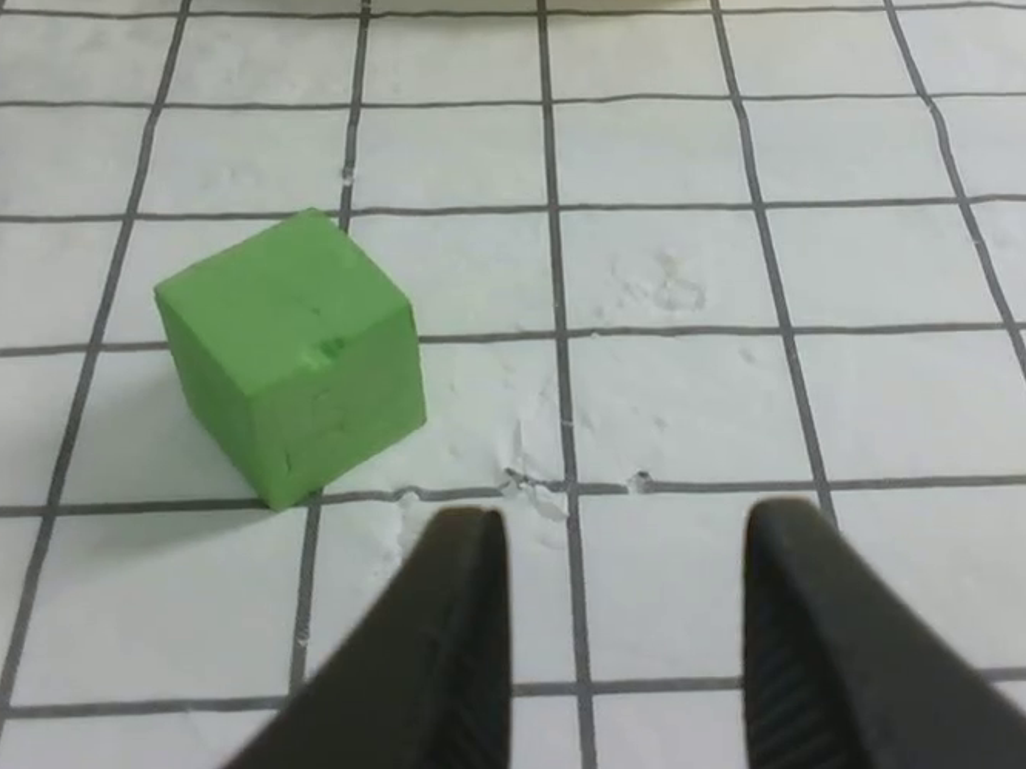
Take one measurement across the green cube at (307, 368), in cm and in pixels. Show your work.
True span ≈ 4.6 cm
Endpoints: (236, 246), (361, 461)
Apparent span = √((361 − 236)² + (461 − 246)²) = 249 px
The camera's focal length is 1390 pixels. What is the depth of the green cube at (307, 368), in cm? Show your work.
Depth = focal length × true span ÷ apparent span = 1390 × 4.6 ÷ 249 = 25.7 cm
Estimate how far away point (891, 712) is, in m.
0.083
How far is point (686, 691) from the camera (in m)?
0.233
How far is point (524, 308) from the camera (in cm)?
29.6
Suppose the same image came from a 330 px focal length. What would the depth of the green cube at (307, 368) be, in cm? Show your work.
Depth = focal length × true span ÷ apparent span = 330 × 4.6 ÷ 249 = 6.1 cm
